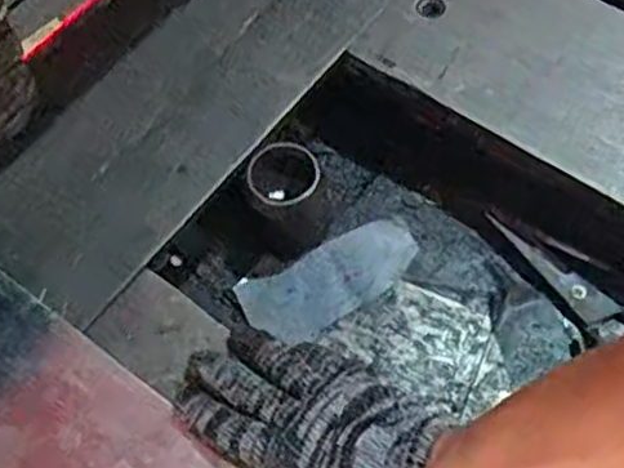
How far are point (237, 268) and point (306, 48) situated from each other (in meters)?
0.19

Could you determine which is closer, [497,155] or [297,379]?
[297,379]

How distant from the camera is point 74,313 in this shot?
53.3 cm

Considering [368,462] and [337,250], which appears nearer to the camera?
[368,462]

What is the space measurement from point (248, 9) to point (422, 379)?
333 millimetres

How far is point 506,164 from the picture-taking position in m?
0.60

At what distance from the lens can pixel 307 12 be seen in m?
0.66

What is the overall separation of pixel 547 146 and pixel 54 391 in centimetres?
38.4

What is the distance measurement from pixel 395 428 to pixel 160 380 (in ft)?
0.51

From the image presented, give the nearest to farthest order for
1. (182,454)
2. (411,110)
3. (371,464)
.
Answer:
(371,464), (182,454), (411,110)

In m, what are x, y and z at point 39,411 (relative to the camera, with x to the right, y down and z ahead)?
(-0.172, 0.113, 0.503)

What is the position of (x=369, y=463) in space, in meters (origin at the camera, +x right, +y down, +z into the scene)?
(0.032, 0.129, 0.436)

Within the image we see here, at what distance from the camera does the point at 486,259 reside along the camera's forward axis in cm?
62.5

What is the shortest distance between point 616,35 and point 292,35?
0.866 feet

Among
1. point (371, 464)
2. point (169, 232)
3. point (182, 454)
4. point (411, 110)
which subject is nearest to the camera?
point (371, 464)

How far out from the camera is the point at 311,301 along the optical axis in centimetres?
61.7

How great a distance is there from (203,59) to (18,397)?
0.959ft

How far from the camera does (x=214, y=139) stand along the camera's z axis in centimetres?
60.4

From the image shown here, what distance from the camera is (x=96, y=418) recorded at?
1.629ft

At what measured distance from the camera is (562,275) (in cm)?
60.1

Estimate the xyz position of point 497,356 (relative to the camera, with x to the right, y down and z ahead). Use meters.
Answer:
(0.141, 0.093, 0.588)

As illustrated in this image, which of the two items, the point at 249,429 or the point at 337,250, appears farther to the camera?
the point at 337,250

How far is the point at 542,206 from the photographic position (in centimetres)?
61.0
